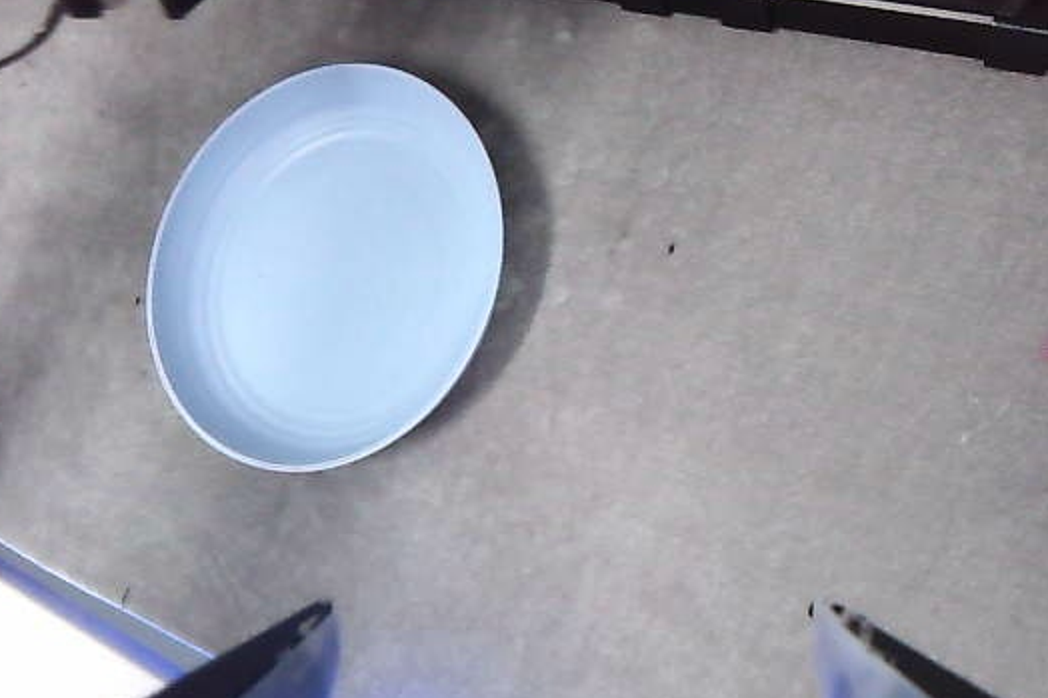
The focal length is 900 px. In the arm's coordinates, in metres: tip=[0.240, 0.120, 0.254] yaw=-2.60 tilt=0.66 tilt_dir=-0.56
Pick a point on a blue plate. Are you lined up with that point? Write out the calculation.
Blue plate: at (327, 265)
Going straight down, the gripper lands at: (787, 641)
Gap right in the picture ≈ -0.221 m
Gap up in the picture ≈ 0.182 m
Picture right, in the arm's axes = (cos(yaw), sin(yaw)) = (cos(-2.60), sin(-2.60)) = (-0.857, -0.516)
Picture up, in the arm's axes = (-sin(yaw), cos(yaw)) = (0.516, -0.857)
Move = gap right · picture right + gap up · picture up = -0.221 · (-0.857, -0.516) + 0.182 · (0.516, -0.857) = (0.283, -0.042) m
Target = tip + move = (0.240, 0.120) + (0.283, -0.042) = (0.523, 0.078) m
Distance to move = √(0.283² + (-0.042)²) = 0.286 m
Lined up (within 0.02 m)? 0.286 ≥ 0.02, so no
